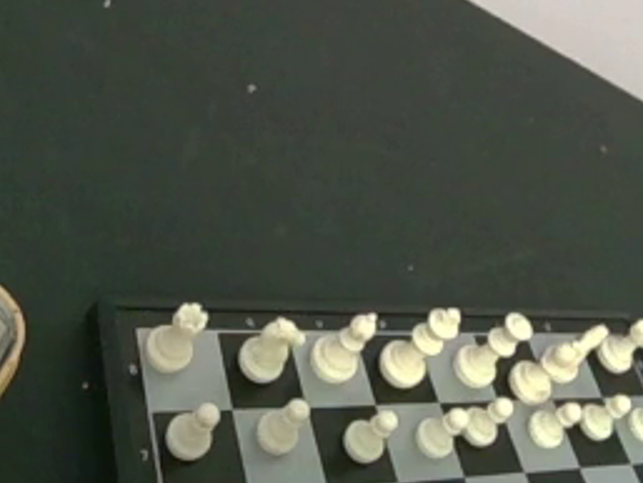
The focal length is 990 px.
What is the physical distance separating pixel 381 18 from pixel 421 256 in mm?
178

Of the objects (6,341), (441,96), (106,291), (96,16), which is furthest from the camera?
(441,96)

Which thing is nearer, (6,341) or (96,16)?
(6,341)

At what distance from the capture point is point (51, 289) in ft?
1.242

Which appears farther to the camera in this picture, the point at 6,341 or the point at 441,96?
the point at 441,96

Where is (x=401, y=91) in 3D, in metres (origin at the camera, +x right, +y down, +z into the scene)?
(0.046, -0.086, 0.557)

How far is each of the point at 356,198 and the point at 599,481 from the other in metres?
0.167

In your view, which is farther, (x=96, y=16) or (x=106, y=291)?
(x=96, y=16)

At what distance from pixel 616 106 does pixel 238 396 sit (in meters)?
0.397

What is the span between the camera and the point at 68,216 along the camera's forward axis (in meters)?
0.401

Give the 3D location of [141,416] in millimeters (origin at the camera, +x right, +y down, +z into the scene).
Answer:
(-63, 60, 351)

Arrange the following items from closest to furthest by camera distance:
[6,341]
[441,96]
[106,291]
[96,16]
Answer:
[6,341] < [106,291] < [96,16] < [441,96]

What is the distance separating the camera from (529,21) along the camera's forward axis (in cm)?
68.9

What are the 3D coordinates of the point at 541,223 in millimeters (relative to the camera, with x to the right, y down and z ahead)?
(121, -11, 545)

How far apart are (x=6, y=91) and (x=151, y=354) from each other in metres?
0.144

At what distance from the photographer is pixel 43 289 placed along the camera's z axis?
1.237 ft

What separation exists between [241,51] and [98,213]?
0.145 meters

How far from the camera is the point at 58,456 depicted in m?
0.345

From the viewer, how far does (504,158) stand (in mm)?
565

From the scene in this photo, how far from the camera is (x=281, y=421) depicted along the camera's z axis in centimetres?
36.3

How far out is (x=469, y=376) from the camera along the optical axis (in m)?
0.426

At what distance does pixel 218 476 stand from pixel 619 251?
1.000ft

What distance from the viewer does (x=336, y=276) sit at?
452mm
